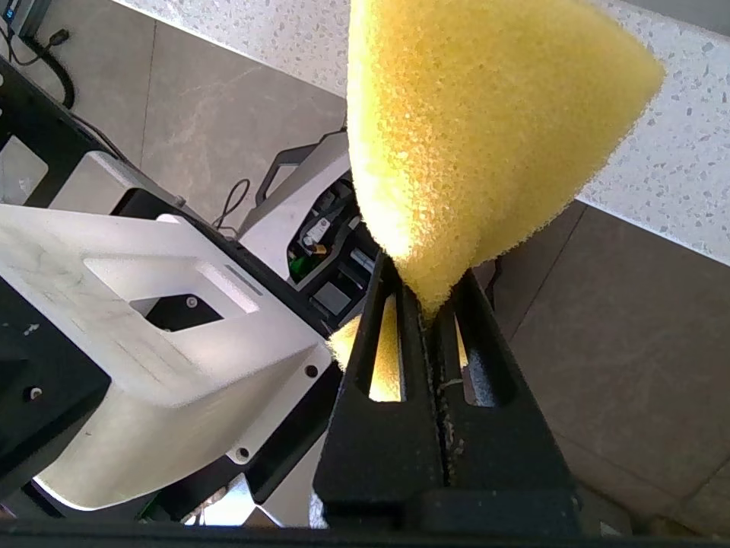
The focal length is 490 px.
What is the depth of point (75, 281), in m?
0.233
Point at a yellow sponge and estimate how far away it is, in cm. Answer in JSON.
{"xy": [502, 86], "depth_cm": 8.3}
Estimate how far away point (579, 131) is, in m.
0.088
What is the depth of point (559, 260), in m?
1.216
